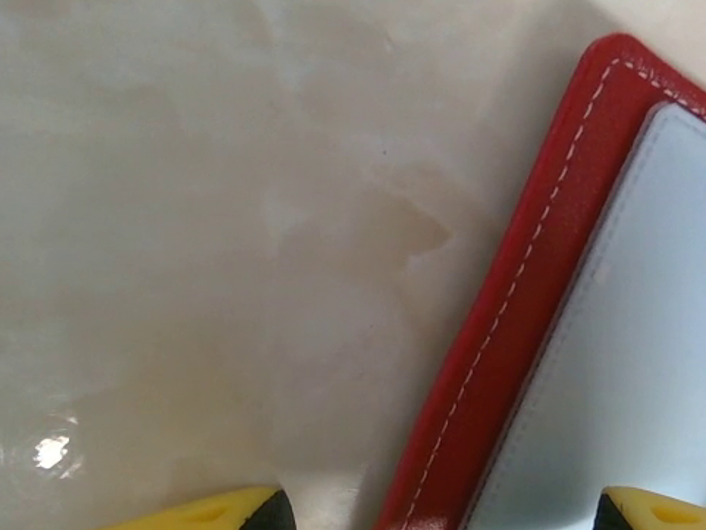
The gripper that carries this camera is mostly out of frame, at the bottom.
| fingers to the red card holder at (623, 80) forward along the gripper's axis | 22 millimetres |
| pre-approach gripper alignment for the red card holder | 27 millimetres right / 64 millimetres up |
